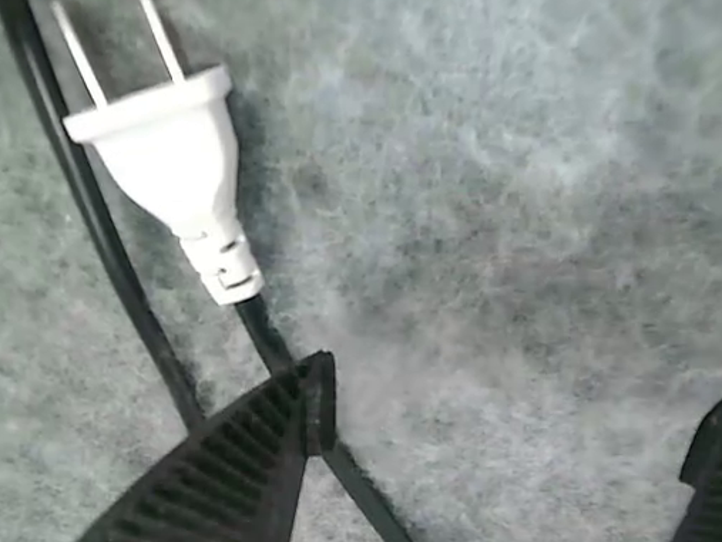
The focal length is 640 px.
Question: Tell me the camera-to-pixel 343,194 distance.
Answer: 11.1 cm.

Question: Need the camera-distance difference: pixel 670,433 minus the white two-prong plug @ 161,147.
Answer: 3.3 cm.

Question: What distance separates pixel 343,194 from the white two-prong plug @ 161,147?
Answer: 3.0 cm.

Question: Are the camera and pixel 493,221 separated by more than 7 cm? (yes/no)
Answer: Yes.

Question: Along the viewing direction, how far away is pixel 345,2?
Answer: 9.6 cm.

